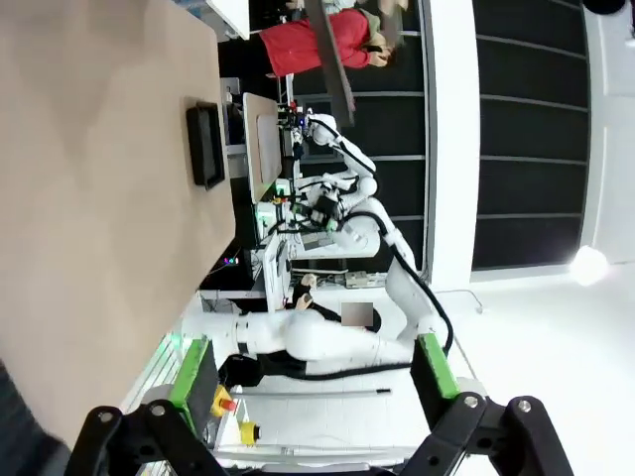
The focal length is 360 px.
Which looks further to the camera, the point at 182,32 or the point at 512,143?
the point at 512,143

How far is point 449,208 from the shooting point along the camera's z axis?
4.566 meters

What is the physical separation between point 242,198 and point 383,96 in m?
3.162

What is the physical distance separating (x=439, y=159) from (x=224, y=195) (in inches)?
154.75

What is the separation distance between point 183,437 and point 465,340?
4.346 m

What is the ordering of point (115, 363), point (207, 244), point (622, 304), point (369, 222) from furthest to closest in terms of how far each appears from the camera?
point (622, 304) > point (369, 222) > point (207, 244) > point (115, 363)

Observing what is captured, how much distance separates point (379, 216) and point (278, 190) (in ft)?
5.374

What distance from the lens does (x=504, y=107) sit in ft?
13.921

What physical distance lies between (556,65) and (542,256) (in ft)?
9.832

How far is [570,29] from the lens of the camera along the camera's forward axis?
361.4 centimetres

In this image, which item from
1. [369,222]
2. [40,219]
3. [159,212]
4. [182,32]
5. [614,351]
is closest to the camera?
[40,219]

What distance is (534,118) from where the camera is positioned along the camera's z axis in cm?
425.6

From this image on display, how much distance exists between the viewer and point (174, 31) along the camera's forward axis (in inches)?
22.52

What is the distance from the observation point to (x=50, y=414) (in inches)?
10.07

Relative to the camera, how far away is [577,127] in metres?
4.225

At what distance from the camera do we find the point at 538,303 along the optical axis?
167.86 inches

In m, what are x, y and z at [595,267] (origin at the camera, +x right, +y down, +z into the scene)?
(2.337, 0.200, 2.362)

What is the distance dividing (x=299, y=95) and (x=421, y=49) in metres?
1.696

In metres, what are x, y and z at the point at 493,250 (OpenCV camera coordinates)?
(2.698, 0.107, 5.034)

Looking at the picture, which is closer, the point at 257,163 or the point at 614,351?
the point at 257,163

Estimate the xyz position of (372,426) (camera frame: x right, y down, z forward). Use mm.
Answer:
(496, 1634, 2887)

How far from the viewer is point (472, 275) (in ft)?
16.608

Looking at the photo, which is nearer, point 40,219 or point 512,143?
point 40,219
